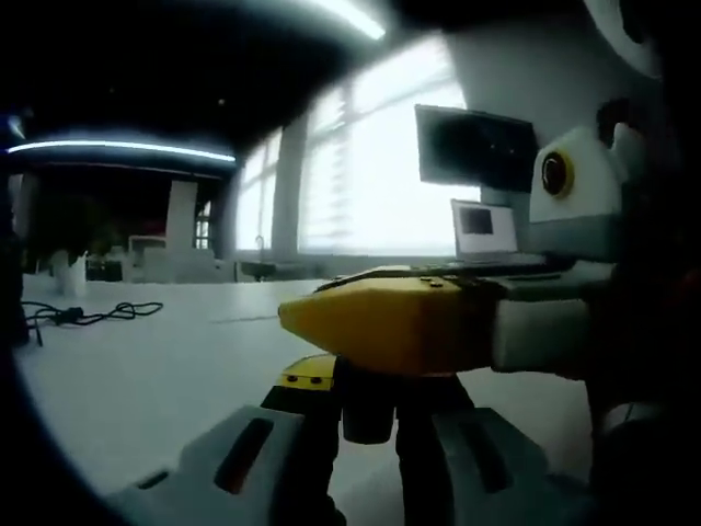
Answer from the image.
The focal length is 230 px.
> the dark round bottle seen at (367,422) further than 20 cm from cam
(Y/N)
N
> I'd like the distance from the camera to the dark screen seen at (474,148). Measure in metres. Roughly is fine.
approximately 0.82 m
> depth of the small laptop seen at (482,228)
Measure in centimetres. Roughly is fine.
approximately 90 cm
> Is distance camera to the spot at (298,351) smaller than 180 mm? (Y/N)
N
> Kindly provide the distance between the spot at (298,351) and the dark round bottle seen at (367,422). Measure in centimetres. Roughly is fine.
approximately 28 cm
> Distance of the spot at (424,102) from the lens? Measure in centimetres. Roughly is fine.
approximately 128 cm
